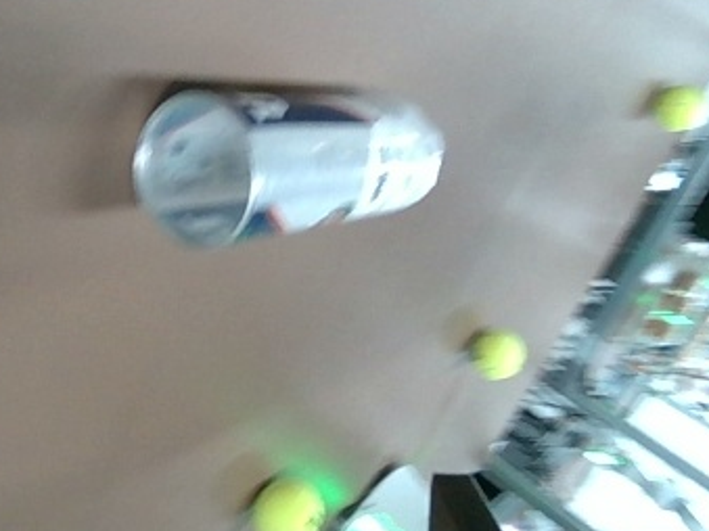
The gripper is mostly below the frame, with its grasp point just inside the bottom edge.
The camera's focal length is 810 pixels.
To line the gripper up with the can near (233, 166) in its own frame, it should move 1 cm to the right and 6 cm up.
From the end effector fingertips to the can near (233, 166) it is 24 cm.
